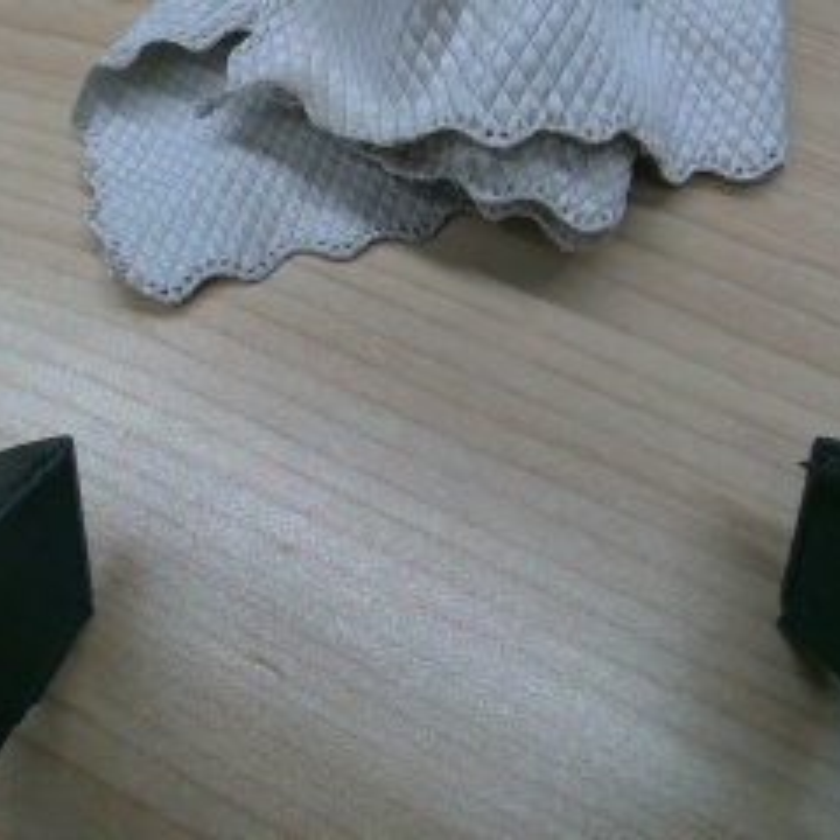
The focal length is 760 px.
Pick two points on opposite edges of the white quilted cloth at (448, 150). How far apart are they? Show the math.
Physical size ≈ 11.8 cm
Opposite edges: (89, 150), (782, 150)
Size in the image = 782 − 89 = 693 px
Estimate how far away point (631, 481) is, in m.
0.104
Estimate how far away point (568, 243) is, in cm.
11.4
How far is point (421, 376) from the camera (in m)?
0.112
